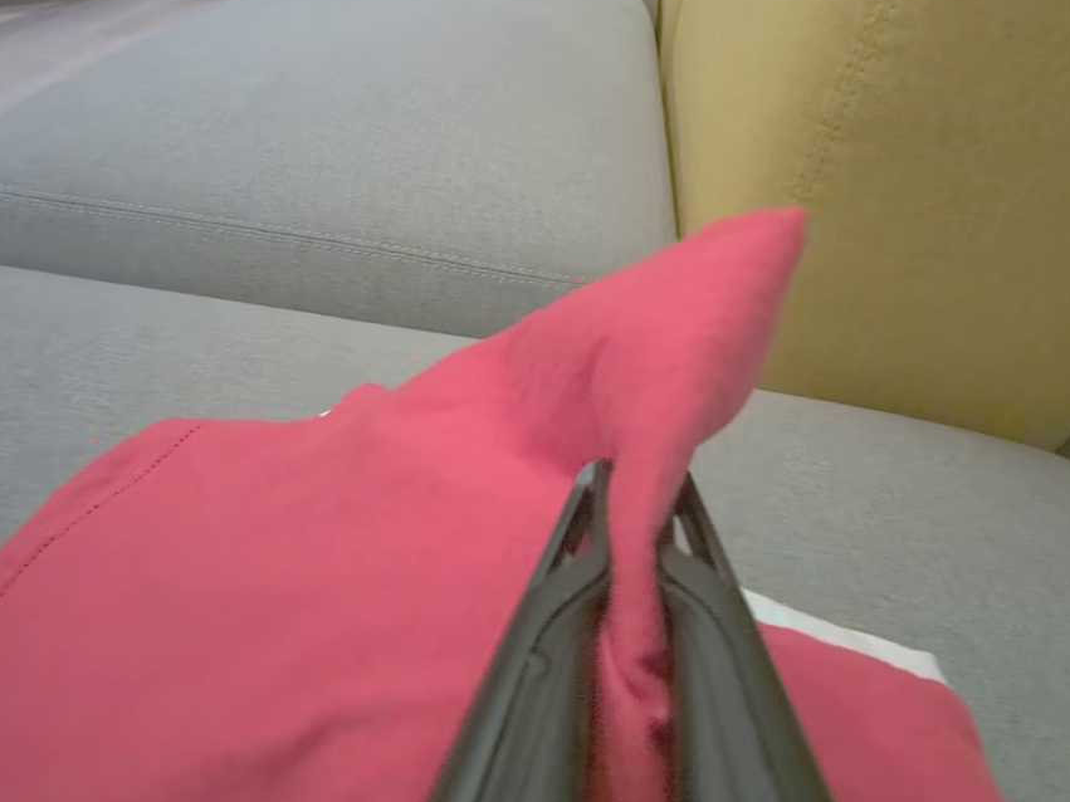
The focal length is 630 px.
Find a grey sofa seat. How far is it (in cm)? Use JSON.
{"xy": [367, 151], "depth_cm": 48.2}
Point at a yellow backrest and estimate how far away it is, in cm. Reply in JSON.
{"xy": [1044, 98], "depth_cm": 30.5}
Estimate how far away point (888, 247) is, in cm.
37.1
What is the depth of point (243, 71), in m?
0.540
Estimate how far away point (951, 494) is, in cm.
31.7
